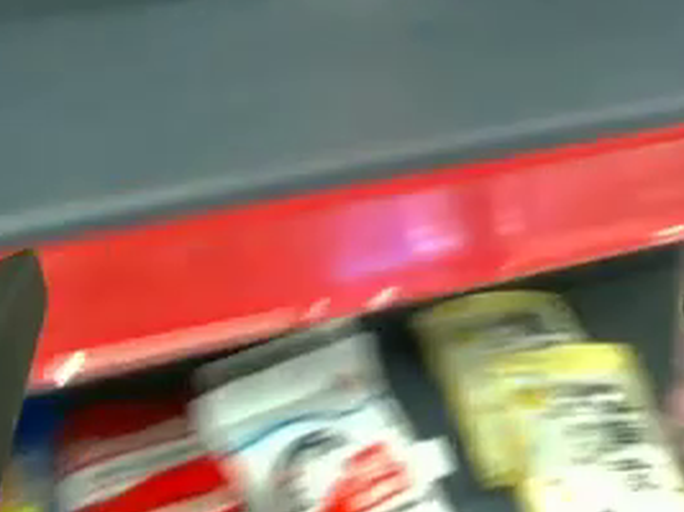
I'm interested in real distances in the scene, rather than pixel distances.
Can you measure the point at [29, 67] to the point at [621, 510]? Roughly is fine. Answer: That's roughly 20 in.
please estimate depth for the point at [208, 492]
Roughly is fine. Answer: Looks like 23 in.
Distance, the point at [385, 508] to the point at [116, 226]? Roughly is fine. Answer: Close to 16 in.
